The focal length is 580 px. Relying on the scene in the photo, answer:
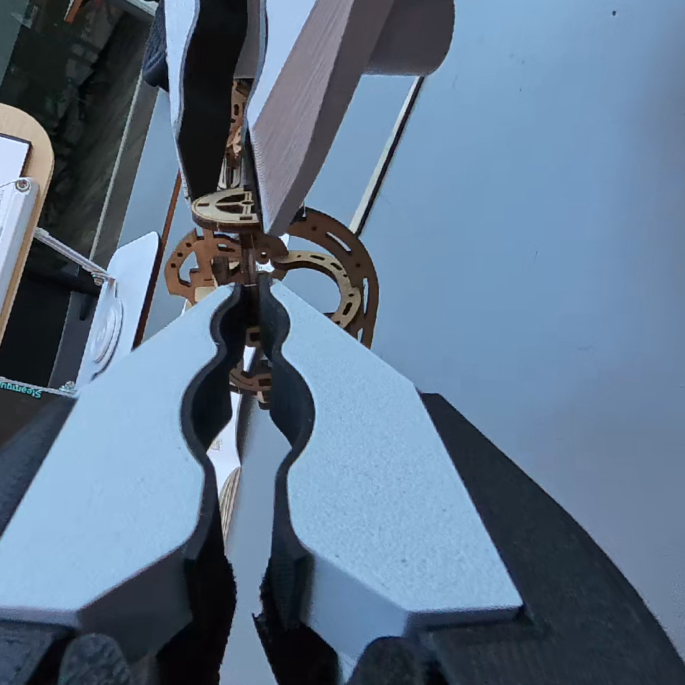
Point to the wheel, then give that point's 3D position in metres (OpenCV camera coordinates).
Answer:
[224, 208], at (-0.032, -0.035, 0.147)

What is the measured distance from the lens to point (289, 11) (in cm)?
11.8

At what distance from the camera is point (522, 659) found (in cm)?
6.4

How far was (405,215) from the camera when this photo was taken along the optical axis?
293 mm

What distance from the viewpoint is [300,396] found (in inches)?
3.89

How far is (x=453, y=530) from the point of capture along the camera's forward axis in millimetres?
76

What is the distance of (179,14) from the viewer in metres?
0.146

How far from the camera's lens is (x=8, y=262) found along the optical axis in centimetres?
46.0

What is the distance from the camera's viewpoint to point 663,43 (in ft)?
0.710
